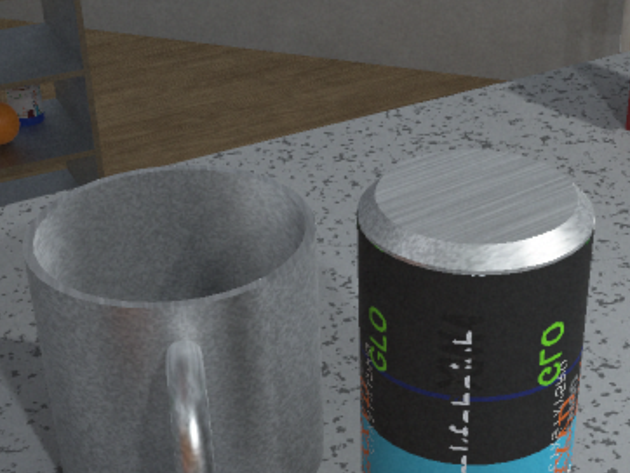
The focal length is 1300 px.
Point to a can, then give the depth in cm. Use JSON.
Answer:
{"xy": [469, 406], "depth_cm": 28.5}

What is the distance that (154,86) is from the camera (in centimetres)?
291.1

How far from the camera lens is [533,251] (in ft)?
0.89

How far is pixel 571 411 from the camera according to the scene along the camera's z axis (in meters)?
0.30

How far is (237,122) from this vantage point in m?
2.73

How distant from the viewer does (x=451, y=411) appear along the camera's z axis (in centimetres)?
28.6

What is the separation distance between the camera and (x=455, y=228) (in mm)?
275
